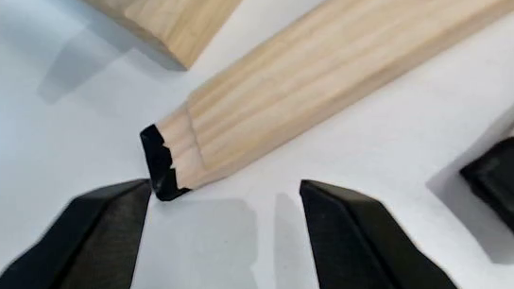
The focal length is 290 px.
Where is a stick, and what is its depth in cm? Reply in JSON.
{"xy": [425, 0], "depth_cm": 10.0}
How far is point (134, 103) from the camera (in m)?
0.15
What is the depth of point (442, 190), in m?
0.10
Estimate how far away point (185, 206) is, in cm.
13.0
